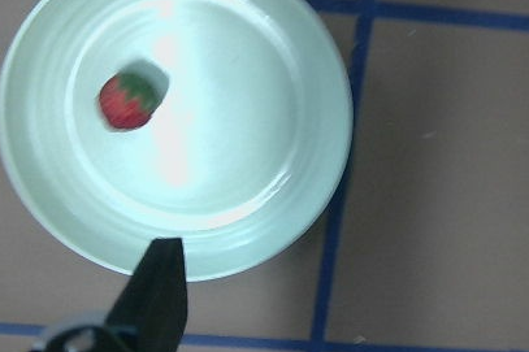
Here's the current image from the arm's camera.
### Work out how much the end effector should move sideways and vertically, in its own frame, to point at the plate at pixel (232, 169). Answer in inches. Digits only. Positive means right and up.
[-2.8, -1.9]

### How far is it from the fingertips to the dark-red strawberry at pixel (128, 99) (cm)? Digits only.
21.0

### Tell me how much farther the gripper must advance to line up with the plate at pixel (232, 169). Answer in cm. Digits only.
20.6

